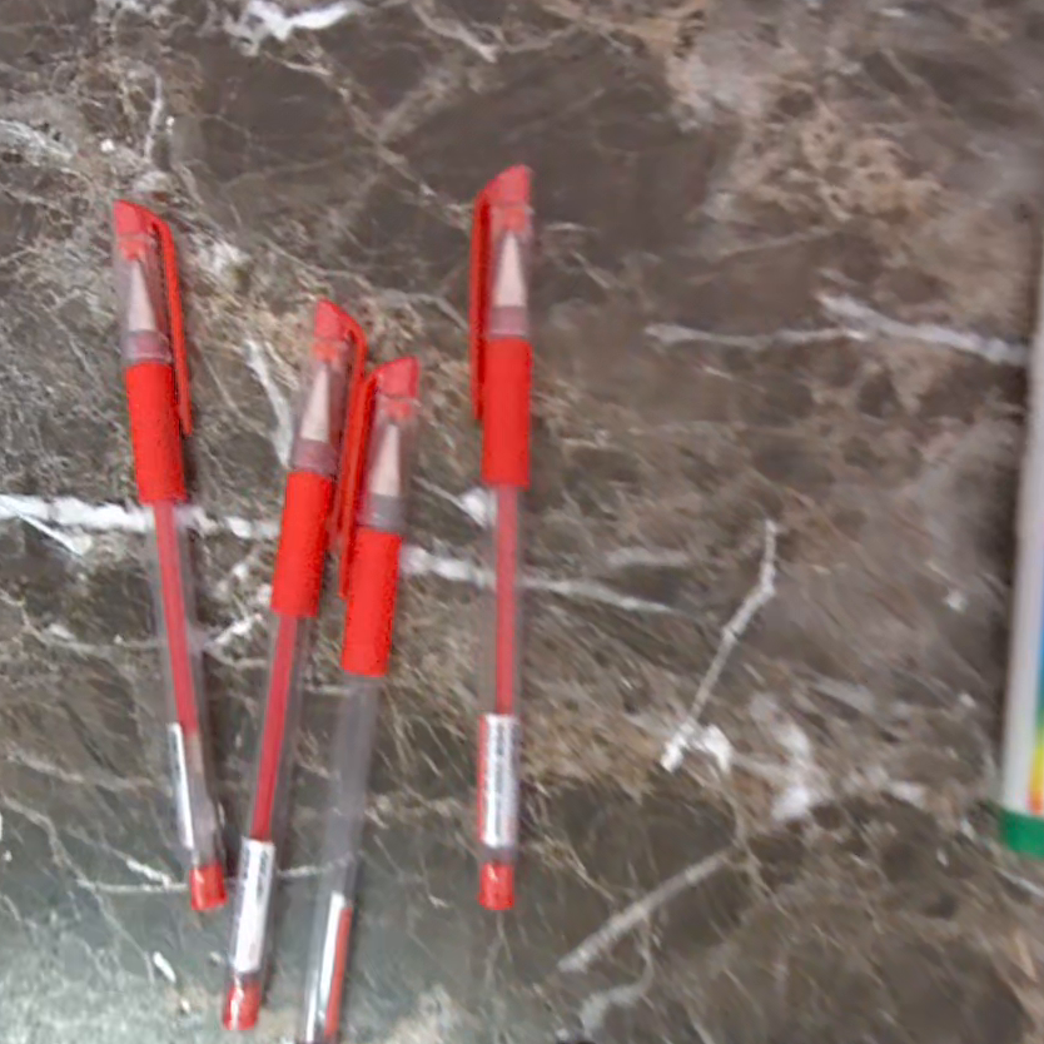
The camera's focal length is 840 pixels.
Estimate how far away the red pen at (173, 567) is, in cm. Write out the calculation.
Physical size ≈ 14.8 cm
Opposite edges: (140, 206), (205, 909)
Size in pixels = √((205 − 140)² + (909 − 206)²) = 706 px
Distance from the camera = focal length × physical size ÷ size in pixels = 840 × 14.8 ÷ 706 = 17.6 cm
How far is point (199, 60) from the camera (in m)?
0.202
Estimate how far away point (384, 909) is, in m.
0.187
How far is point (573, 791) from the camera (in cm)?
18.5
